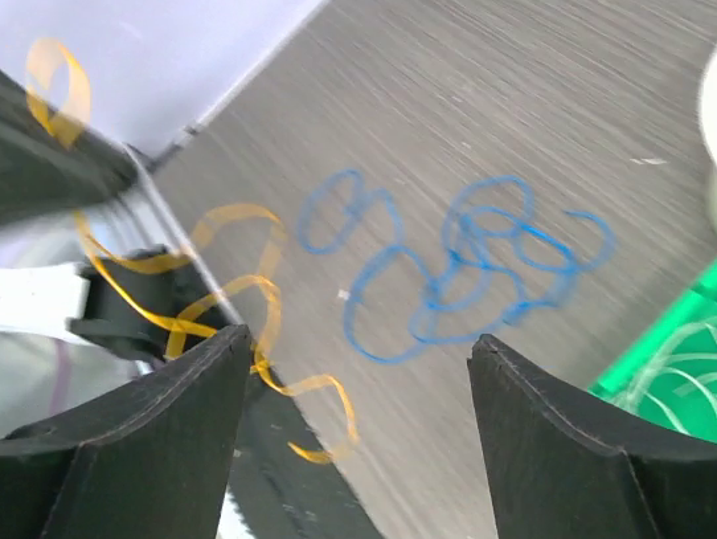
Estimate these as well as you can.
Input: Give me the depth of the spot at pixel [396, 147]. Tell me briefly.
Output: The spot at pixel [396, 147] is at a depth of 21.0 in.
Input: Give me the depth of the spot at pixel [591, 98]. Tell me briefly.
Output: The spot at pixel [591, 98] is at a depth of 18.3 in.
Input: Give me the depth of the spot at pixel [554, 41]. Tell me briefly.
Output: The spot at pixel [554, 41] is at a depth of 19.6 in.
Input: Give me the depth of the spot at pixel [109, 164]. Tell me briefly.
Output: The spot at pixel [109, 164] is at a depth of 6.7 in.
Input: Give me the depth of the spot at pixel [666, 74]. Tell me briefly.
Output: The spot at pixel [666, 74] is at a depth of 17.5 in.
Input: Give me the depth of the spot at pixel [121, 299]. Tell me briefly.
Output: The spot at pixel [121, 299] is at a depth of 16.9 in.
